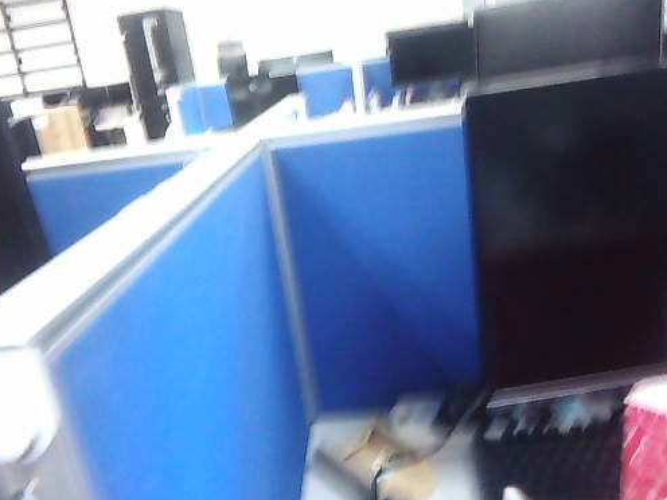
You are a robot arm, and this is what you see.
real distance the spot at x=377, y=309 to the spot at x=73, y=395 - 64.6 cm
measured depth of the spot at x=381, y=270 - 88.4 cm
closest between the spot at x=389, y=485 and the spot at x=75, y=292 - the spot at x=75, y=292
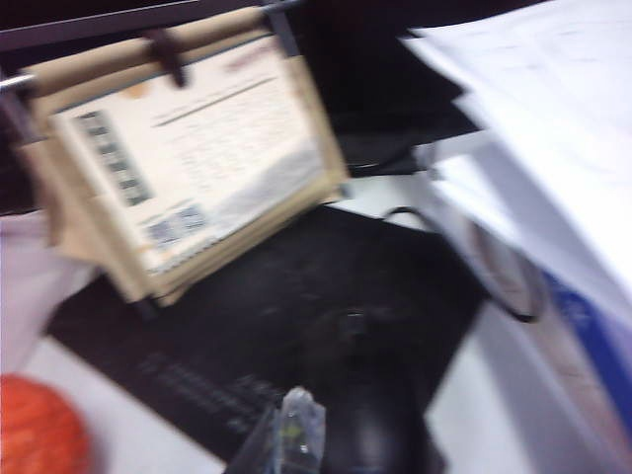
real distance the spot at x=446, y=120 to the spot at x=125, y=135 - 30.4 cm
measured depth of the spot at x=125, y=135 - 28.6 cm
closest between the spot at x=446, y=120 and the spot at x=200, y=107 - the spot at x=200, y=107
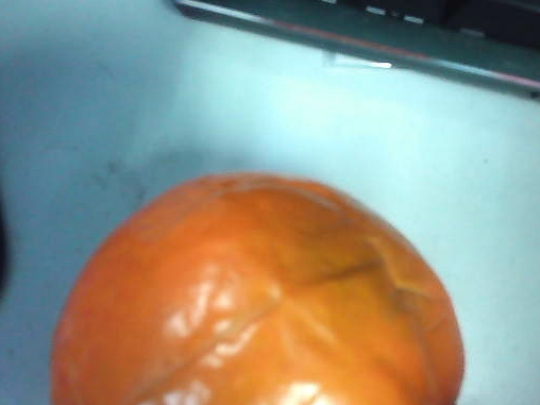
real distance the spot at x=31, y=350 to the spot at x=459, y=53 - 14.5 cm
measured depth of the spot at x=298, y=290 - 7.2 cm
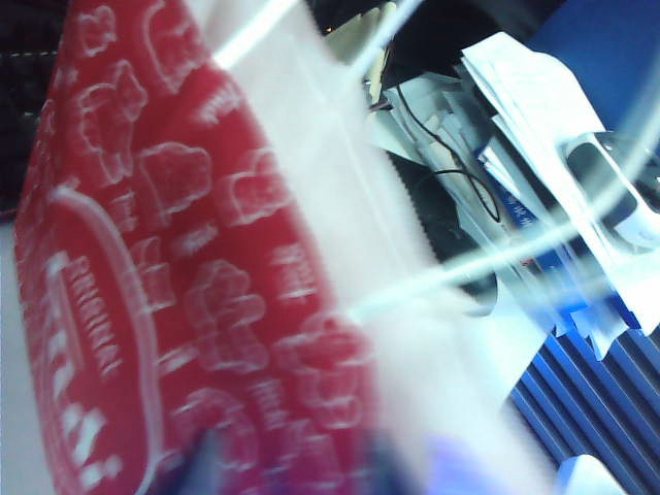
real distance the spot at x=515, y=323 to the spot at x=468, y=237 - 11.7 cm
measured depth of the spot at x=640, y=187 - 60.5 cm
